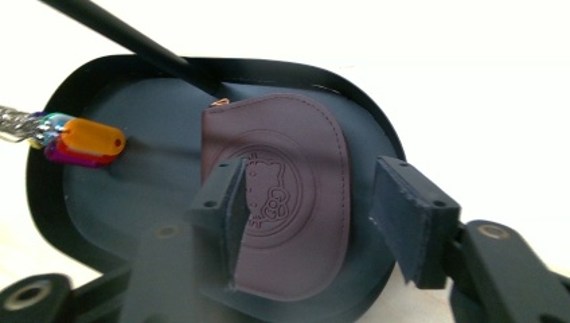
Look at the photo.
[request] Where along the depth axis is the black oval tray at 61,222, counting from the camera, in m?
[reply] 0.241 meters
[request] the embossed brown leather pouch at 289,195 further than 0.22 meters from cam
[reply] No
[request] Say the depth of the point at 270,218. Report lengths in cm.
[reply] 15.9 centimeters
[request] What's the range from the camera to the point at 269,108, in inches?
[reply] 6.4 inches
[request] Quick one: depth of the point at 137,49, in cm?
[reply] 15.9 centimeters
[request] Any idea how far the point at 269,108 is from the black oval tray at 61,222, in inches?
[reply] 8.3 inches
